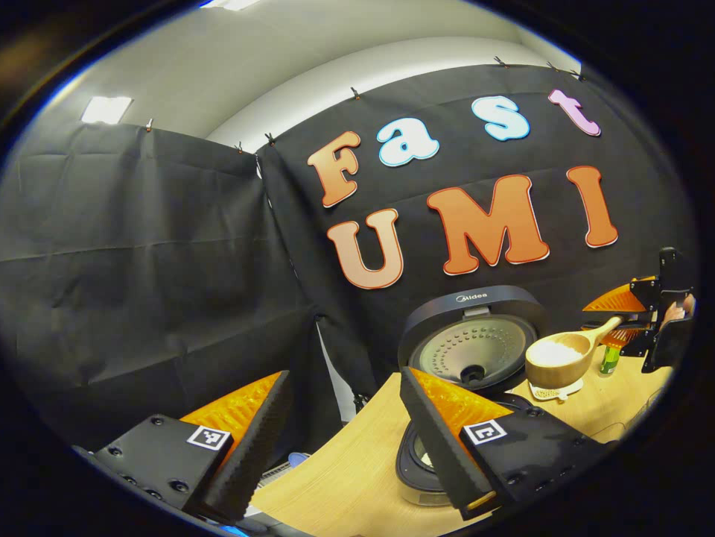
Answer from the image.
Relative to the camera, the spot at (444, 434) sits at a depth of 68 millimeters.
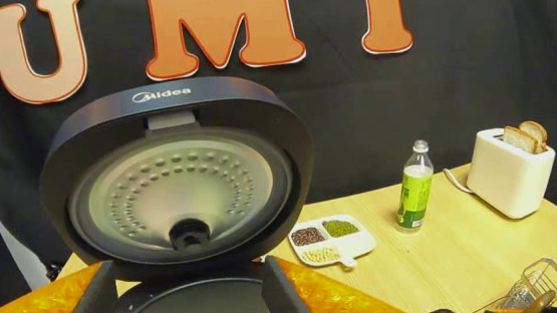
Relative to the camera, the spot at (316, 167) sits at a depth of 806 millimeters.
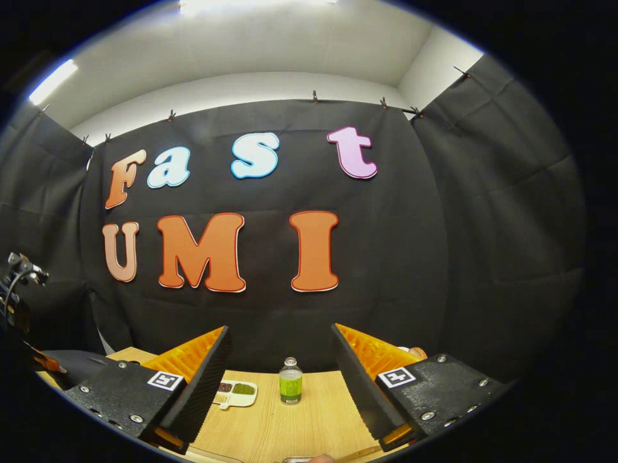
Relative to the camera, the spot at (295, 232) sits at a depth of 699 millimeters.
